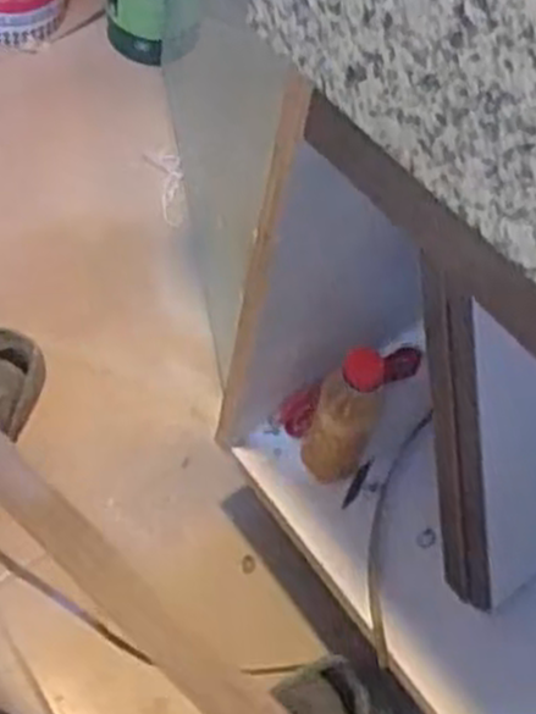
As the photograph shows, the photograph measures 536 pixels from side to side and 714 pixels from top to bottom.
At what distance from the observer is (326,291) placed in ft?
2.812

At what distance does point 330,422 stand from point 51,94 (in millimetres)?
805

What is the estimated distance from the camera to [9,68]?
4.548 feet

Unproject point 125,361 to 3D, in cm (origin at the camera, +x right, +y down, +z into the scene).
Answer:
(-17.1, 0.4, 116.1)

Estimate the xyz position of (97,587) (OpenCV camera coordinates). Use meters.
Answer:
(-0.085, 0.110, 0.493)

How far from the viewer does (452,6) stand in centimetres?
37.8

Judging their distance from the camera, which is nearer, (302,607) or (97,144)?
(302,607)

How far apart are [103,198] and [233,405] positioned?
0.520 metres

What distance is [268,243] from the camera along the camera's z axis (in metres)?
0.667

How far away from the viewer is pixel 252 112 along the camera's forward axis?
1.355 meters

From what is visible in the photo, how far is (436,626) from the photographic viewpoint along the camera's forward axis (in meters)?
0.871

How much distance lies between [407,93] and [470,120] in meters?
0.035

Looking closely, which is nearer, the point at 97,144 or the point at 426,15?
the point at 426,15

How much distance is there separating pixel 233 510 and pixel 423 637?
0.840ft

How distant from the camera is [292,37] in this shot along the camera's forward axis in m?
0.467

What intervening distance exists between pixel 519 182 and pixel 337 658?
0.672 meters

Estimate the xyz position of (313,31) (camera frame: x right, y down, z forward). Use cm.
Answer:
(2.3, -15.7, 45.2)

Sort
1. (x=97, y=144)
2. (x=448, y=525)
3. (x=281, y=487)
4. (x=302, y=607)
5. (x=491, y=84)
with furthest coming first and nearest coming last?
(x=97, y=144) > (x=302, y=607) > (x=281, y=487) > (x=448, y=525) > (x=491, y=84)

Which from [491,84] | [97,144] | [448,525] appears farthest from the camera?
[97,144]

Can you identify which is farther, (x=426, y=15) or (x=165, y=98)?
(x=165, y=98)

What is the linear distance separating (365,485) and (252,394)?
137 millimetres

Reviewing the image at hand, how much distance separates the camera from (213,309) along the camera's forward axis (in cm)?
119.6

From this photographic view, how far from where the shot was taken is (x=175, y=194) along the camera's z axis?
1.284 meters
